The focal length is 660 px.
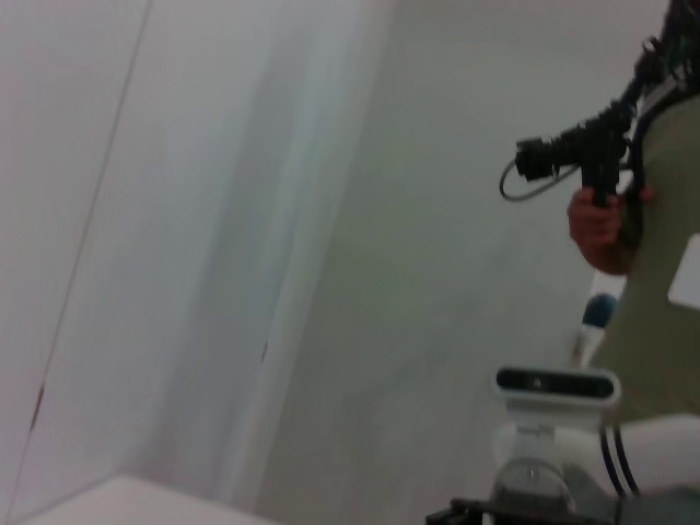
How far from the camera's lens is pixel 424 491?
1605mm

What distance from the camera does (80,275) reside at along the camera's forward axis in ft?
2.057

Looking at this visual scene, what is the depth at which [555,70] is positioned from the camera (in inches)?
63.18

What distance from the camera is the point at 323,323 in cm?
164.1

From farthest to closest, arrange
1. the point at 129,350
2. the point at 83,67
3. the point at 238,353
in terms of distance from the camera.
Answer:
the point at 238,353
the point at 129,350
the point at 83,67

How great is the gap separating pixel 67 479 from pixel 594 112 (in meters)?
1.384

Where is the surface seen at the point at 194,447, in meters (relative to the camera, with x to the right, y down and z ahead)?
(-0.242, 0.298, 1.092)

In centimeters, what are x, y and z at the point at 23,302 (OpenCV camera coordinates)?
(-26.6, 3.1, 56.0)

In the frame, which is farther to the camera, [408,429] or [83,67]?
[408,429]

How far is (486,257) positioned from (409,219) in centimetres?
20.7

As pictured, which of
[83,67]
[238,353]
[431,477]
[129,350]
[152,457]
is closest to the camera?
[83,67]

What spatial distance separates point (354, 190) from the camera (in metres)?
1.649

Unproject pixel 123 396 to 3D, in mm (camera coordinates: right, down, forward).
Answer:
(-258, 154, 789)

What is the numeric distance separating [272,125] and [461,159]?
0.736m

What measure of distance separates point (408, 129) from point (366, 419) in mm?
717

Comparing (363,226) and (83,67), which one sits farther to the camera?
(363,226)

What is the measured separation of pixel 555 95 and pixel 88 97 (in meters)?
1.294

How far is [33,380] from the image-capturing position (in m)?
0.605

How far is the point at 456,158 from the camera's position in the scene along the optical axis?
1625mm

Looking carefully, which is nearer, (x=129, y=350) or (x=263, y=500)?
(x=129, y=350)

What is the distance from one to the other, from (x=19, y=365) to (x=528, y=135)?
4.334 feet

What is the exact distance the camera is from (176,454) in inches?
40.46

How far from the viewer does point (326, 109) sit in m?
1.263
